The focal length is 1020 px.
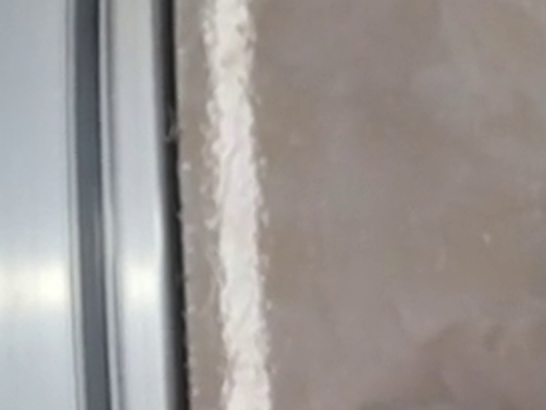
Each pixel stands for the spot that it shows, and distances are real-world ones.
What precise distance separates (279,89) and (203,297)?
43 mm

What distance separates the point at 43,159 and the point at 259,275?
0.167 feet

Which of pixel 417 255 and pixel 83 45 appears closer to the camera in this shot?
pixel 417 255

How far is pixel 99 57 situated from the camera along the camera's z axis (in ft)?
0.679

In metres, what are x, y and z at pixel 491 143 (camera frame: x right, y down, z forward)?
(0.040, -0.012, 0.187)

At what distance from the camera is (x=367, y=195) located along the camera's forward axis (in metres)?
0.191

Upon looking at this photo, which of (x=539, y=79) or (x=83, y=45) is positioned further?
(x=83, y=45)

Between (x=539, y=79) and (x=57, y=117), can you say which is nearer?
(x=539, y=79)

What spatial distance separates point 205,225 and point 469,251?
0.051 metres

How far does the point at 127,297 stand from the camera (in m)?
0.199

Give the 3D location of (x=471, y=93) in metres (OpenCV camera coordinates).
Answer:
(0.037, -0.021, 0.189)

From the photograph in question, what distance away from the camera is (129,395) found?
0.646 feet

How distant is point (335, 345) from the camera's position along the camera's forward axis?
0.620 ft

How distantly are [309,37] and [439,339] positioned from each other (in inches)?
2.49

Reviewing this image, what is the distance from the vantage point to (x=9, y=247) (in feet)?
0.675

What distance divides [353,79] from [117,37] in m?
0.050

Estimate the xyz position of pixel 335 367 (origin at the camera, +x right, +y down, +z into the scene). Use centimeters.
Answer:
(1.1, 3.0, 18.9)

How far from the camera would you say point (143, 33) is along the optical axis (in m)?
0.205

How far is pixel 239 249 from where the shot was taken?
19.6 cm

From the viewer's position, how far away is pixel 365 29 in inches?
7.67

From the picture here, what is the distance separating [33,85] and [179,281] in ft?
0.168
